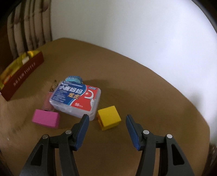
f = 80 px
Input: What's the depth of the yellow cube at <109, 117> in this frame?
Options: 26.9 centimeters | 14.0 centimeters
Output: 14.0 centimeters
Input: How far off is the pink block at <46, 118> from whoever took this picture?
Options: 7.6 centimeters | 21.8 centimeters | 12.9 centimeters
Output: 12.9 centimeters
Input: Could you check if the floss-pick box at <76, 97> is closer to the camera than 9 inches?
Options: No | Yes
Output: Yes
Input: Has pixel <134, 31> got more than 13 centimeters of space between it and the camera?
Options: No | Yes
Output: Yes
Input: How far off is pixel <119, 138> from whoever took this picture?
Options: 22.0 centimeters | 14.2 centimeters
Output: 14.2 centimeters
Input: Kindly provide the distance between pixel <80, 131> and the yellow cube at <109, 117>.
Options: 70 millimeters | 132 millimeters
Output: 70 millimeters
